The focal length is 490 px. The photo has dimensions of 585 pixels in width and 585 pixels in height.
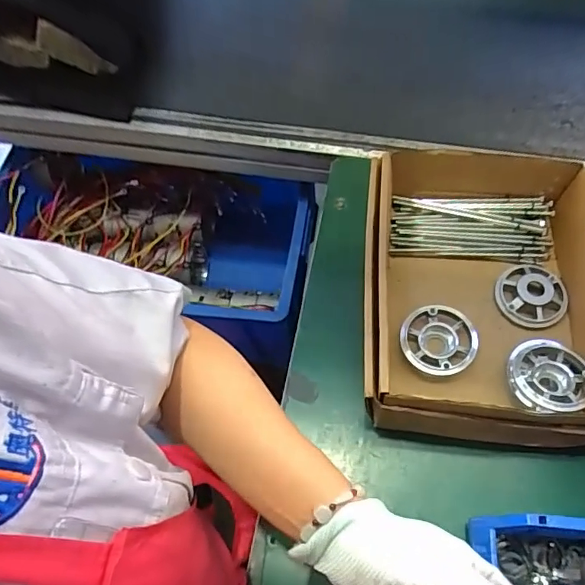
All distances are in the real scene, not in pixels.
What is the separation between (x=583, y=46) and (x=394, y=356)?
0.646 m

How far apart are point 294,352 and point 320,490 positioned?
0.244 meters

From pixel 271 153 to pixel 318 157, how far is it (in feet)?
0.215

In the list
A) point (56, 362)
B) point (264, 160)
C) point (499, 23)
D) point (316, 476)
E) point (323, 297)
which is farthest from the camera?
point (499, 23)

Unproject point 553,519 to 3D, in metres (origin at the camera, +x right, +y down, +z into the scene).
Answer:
(0.214, 0.186, 0.360)

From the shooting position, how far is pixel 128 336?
324mm

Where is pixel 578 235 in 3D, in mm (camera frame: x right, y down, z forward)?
(323, -63, 528)

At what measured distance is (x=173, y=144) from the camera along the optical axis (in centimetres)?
74.4

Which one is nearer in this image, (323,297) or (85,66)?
(323,297)

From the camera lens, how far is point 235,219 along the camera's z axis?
957 millimetres

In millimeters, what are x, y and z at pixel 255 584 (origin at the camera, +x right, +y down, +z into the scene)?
(-33, 266, 424)

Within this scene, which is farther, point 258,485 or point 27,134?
point 27,134

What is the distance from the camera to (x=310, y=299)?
567mm

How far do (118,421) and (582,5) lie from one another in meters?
1.007

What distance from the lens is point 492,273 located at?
0.553 m

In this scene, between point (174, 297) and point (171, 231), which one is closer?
point (174, 297)

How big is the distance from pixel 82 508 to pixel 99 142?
646 millimetres

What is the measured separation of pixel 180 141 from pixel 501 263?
1.530ft

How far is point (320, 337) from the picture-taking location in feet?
1.781

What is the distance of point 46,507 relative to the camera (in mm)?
217

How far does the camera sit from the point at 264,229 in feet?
3.122

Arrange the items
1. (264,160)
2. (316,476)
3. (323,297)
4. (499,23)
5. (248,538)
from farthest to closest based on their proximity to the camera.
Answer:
(499,23) → (264,160) → (323,297) → (248,538) → (316,476)

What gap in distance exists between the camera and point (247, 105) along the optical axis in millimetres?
1040
